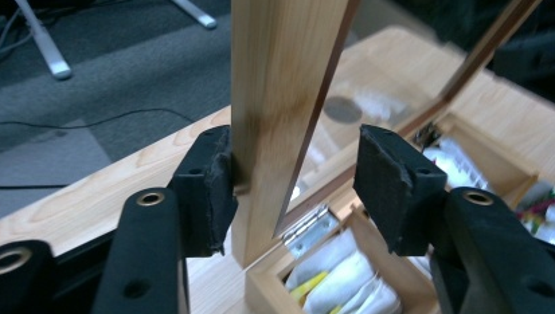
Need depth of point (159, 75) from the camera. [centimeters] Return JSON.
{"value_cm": 136.7}
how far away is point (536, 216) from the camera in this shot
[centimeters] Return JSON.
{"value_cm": 22.4}
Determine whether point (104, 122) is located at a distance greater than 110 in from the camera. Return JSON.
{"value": false}
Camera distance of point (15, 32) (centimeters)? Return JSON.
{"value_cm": 142.0}
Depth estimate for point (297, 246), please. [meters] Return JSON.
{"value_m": 0.173}
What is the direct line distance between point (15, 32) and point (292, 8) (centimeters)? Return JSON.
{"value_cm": 196.5}
